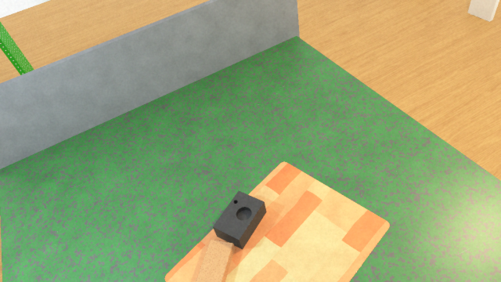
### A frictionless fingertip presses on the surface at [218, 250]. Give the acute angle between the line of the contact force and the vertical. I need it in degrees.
0

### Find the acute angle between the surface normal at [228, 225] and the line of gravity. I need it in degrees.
0

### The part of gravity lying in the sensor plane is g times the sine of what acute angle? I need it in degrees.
44

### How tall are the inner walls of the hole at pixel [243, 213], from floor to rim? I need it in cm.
1.2

